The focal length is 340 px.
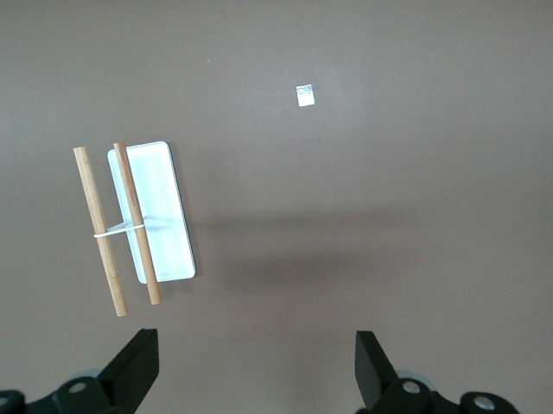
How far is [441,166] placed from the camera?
20.66 inches

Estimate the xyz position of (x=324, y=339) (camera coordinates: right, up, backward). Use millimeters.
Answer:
(81, -231, -598)

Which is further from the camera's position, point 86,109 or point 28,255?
point 28,255

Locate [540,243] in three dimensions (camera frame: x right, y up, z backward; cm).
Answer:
(42.2, -5.3, -53.6)

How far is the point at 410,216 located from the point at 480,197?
0.112 meters

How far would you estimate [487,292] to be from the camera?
0.558 m

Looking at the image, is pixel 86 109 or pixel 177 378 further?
pixel 177 378

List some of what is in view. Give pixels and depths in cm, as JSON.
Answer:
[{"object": "white tray", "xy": [163, 216], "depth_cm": 57.1}]

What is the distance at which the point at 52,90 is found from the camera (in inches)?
21.61

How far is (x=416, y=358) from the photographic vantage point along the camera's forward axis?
0.591 m

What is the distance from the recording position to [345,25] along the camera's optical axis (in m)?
0.495

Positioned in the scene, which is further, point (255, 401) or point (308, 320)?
point (255, 401)

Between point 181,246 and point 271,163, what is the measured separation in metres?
0.210

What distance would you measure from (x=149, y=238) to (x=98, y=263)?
116 millimetres

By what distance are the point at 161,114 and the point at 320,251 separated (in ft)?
1.140

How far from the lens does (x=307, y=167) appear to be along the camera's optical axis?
542 millimetres

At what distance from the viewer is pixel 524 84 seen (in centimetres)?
49.2

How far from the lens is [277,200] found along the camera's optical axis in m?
0.556
